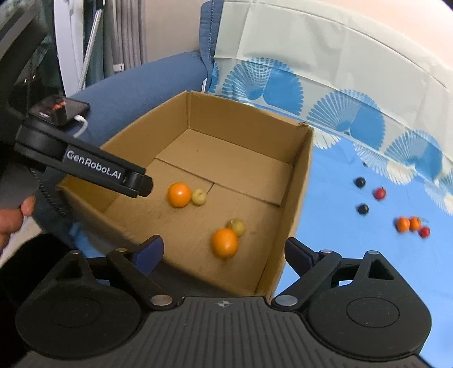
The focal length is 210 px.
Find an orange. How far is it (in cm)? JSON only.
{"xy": [224, 240], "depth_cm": 27.3}
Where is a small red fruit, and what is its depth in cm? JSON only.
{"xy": [379, 193], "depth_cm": 41.0}
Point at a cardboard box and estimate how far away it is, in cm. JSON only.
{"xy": [249, 156], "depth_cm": 44.3}
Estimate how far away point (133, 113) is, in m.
0.382
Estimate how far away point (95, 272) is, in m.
0.077
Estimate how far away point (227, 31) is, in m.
0.537
